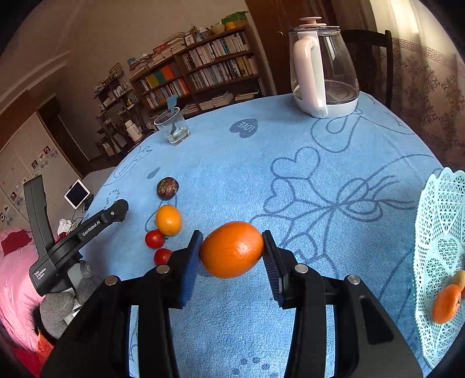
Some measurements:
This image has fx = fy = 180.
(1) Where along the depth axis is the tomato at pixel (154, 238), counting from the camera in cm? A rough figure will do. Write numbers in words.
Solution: Twenty-two centimetres
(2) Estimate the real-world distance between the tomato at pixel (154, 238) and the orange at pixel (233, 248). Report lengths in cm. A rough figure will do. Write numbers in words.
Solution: Sixteen centimetres
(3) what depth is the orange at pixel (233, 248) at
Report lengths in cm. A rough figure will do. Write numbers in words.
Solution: Ten centimetres
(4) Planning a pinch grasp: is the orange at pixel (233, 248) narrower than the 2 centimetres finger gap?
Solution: No
